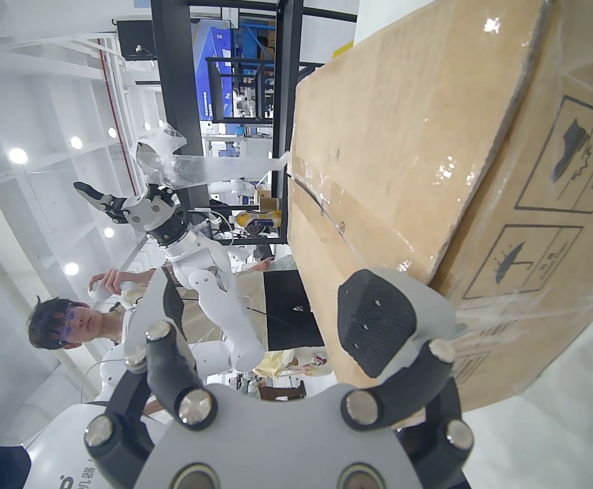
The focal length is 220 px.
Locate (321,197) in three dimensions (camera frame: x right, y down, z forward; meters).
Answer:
(0.032, -0.046, 0.215)

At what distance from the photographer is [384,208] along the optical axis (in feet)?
0.400

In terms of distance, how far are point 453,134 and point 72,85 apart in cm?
511.7

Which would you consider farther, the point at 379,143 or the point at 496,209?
the point at 379,143

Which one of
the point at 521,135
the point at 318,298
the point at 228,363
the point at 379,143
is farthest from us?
the point at 228,363

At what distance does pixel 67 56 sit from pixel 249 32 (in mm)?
2864

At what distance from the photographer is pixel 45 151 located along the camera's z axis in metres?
2.809

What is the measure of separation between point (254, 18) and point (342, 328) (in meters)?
3.728

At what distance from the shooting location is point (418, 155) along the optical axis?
9.6 cm

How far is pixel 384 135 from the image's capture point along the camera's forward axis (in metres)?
0.116

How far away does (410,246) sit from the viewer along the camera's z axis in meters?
0.104

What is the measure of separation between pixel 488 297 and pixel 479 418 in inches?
9.02

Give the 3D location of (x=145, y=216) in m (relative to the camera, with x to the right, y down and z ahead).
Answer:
(-0.229, -0.046, 0.359)

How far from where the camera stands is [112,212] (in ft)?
1.140

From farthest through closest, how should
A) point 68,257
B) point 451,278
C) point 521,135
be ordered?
point 68,257 → point 451,278 → point 521,135

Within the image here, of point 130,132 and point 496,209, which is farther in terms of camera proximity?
point 130,132

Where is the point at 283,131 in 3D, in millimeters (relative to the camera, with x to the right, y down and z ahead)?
(-16, -392, 764)

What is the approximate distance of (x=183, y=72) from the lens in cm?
62.8

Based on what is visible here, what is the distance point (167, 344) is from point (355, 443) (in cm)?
6.1

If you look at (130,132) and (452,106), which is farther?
(130,132)

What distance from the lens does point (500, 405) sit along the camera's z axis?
0.199 metres

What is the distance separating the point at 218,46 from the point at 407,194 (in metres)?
3.530

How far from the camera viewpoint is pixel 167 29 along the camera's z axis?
20.04 inches
